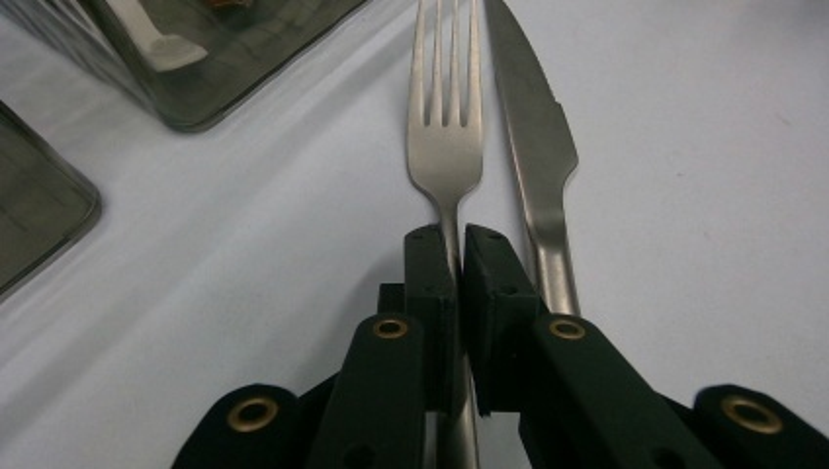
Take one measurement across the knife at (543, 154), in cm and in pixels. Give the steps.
Physical size ≈ 2.0 cm
Opposite edges: (515, 160), (575, 148)
Apparent size = √((575 − 515)² + (160 − 148)²) = 61 px
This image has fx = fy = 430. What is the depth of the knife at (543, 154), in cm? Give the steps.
Depth = focal length × physical size / apparent size = 430 × 2.0 / 61 = 14.1 cm
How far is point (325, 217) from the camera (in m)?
0.124
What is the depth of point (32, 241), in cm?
10.6
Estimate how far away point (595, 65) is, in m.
0.156
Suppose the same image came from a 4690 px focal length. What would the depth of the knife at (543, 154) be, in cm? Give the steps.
Depth = focal length × physical size / apparent size = 4690 × 2.0 / 61 = 153.8 cm
